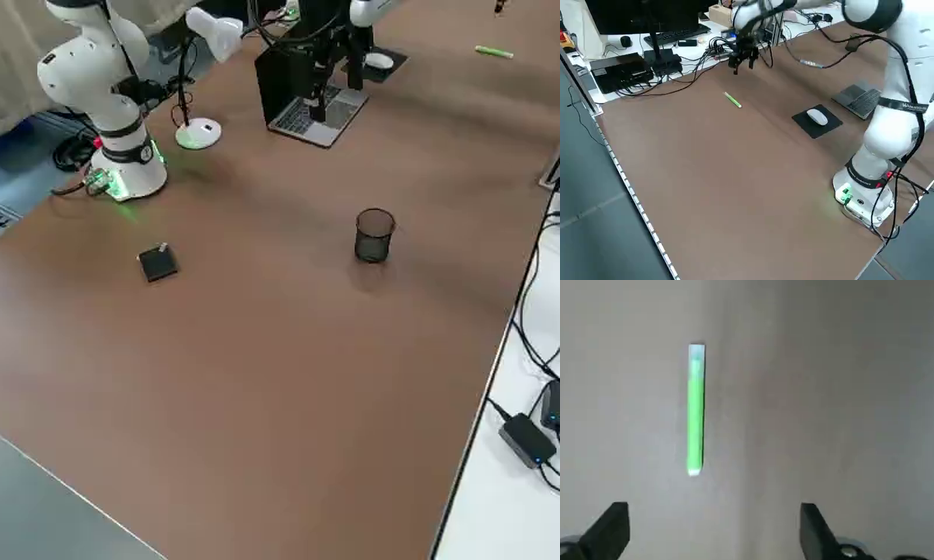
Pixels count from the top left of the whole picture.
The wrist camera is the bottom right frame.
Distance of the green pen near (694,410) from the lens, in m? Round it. Maybe 0.29 metres.
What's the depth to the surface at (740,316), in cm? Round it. Approximately 28 centimetres.
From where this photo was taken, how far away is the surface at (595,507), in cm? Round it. Looks like 32 centimetres.
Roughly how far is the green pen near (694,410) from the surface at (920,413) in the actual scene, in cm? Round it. Around 23 centimetres.
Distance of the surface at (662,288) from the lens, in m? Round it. The surface at (662,288) sits about 0.27 metres away.
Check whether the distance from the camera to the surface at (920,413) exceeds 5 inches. Yes
